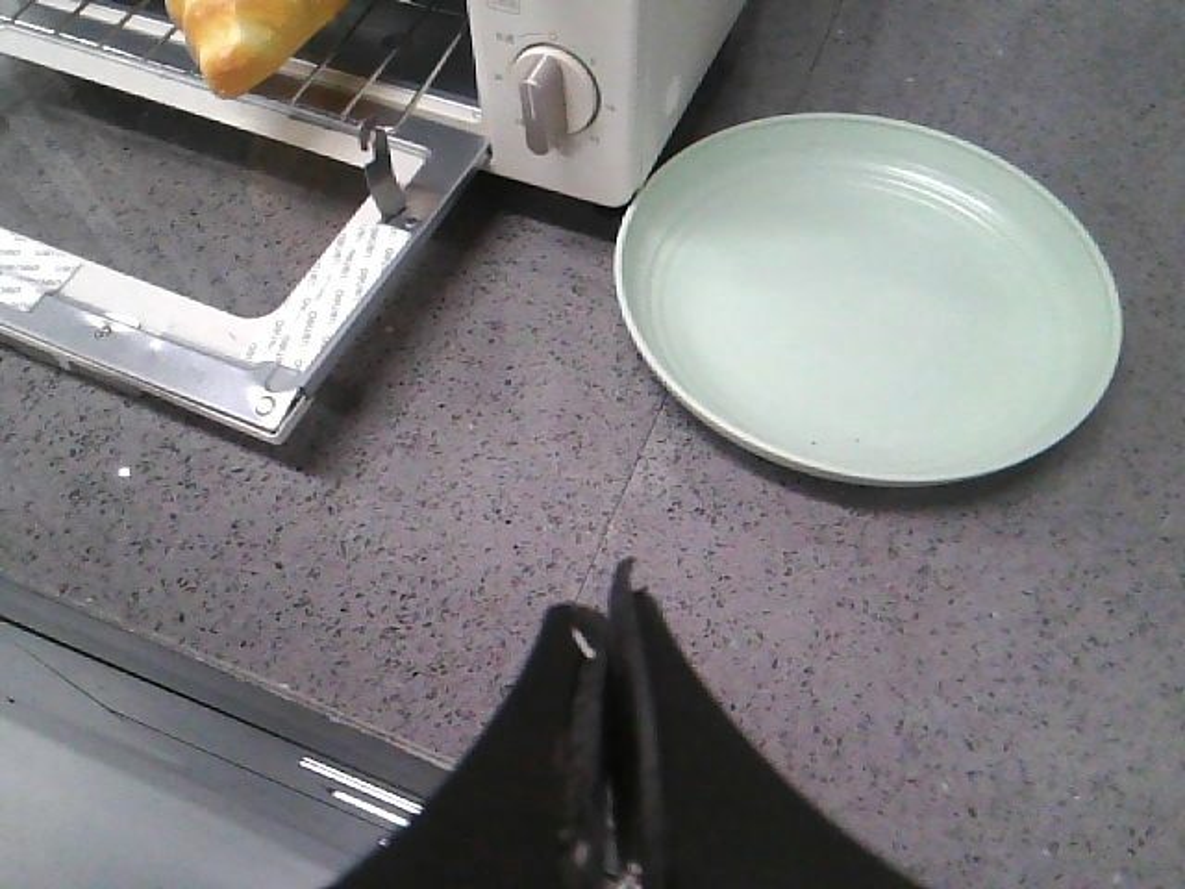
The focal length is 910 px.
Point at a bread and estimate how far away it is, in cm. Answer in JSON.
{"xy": [241, 41], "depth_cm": 33.4}
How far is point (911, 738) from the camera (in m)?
0.286
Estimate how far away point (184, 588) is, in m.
0.314
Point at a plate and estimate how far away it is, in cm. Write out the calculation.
Location: (854, 287)
Edge pixels: (619, 300), (1117, 300)
Apparent span = 1117 − 619 = 498 px
Physical span ≈ 19.3 cm
Depth = focal length × physical span / apparent span = 910 × 19.3 / 498 = 35.3 cm
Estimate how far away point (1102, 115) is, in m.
0.465
